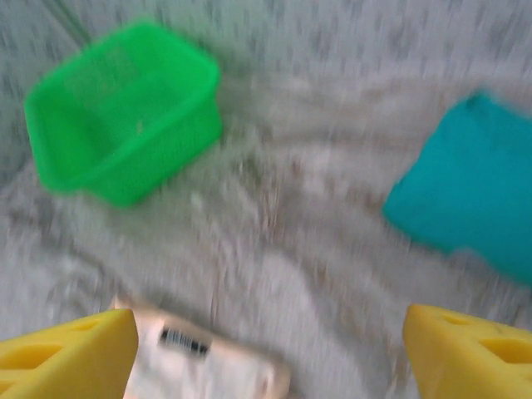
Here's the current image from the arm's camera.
Operator: Going by the image alone, is the black label on the right or the left of the teal garment at 464,197?
Robot: Left.
Operator: For moving the teal garment at 464,197 to the black label, state the direction in the image: up or down.
Robot: Down.
